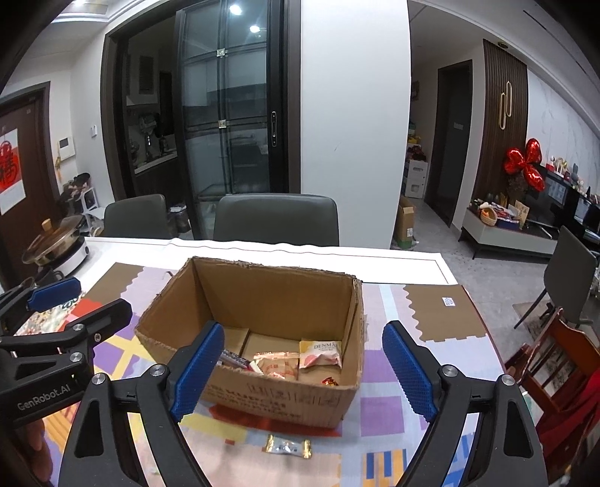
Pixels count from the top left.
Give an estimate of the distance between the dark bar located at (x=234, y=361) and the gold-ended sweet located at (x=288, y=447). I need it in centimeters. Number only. 14.4
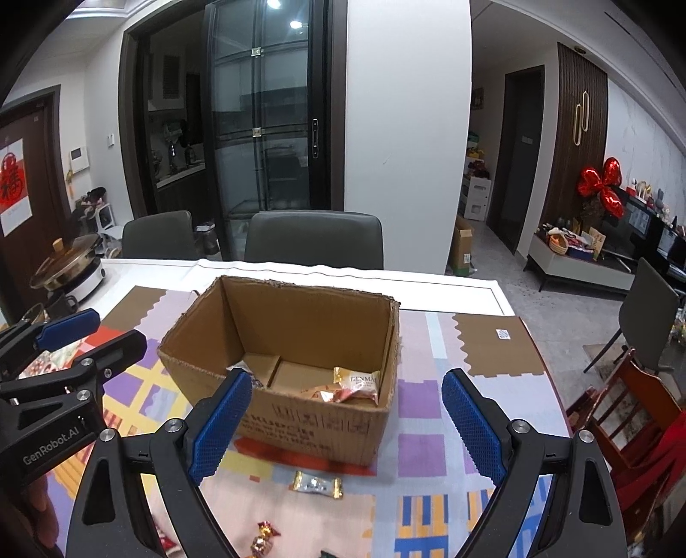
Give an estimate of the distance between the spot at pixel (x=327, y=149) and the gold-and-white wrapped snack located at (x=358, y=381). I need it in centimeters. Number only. 126.4
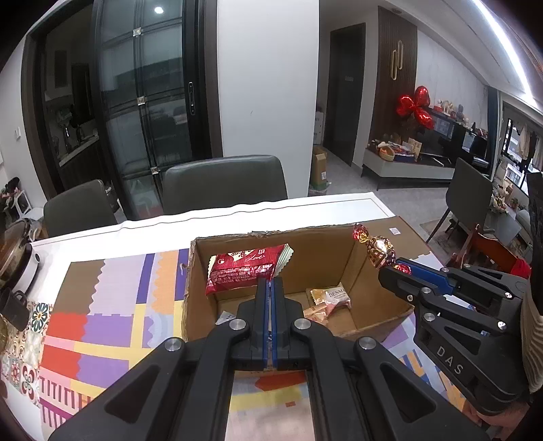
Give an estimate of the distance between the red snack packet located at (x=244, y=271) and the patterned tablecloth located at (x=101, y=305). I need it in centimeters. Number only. 40.9
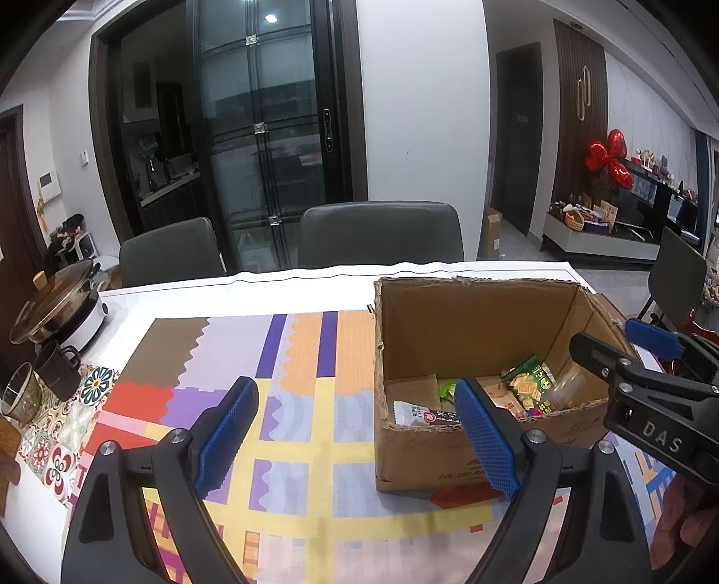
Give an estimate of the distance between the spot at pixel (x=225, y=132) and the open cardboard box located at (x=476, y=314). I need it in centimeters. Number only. 143.5
